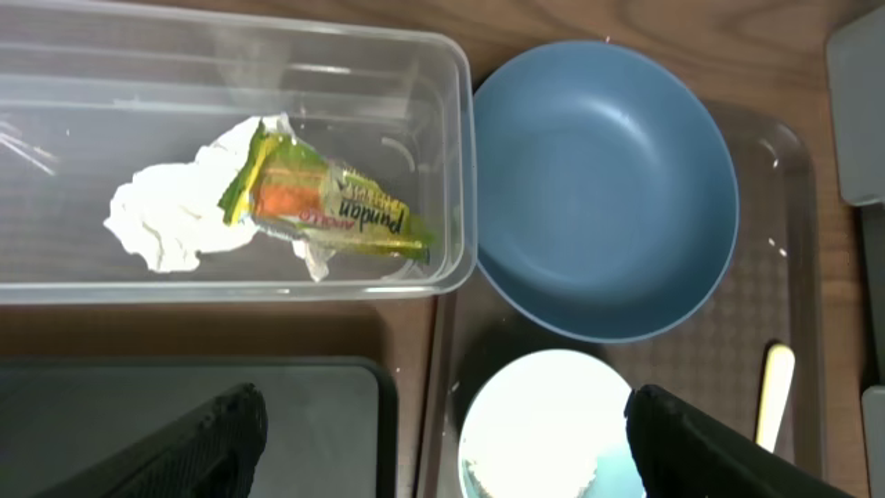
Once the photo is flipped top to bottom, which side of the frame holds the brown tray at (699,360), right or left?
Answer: Right
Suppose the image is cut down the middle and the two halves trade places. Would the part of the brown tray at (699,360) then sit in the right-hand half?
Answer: No
